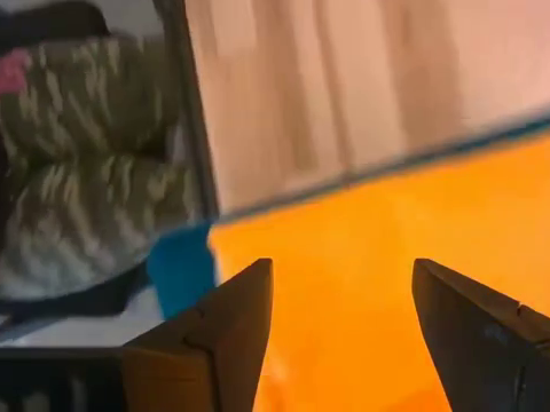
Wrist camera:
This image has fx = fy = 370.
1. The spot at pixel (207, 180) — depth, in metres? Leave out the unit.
0.290
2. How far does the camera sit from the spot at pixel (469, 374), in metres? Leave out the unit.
0.072
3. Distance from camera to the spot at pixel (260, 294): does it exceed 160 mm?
no
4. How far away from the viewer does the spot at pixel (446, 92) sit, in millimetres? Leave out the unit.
223
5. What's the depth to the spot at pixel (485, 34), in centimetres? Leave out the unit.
21.3
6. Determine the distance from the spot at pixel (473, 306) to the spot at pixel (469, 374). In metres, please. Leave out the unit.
0.015
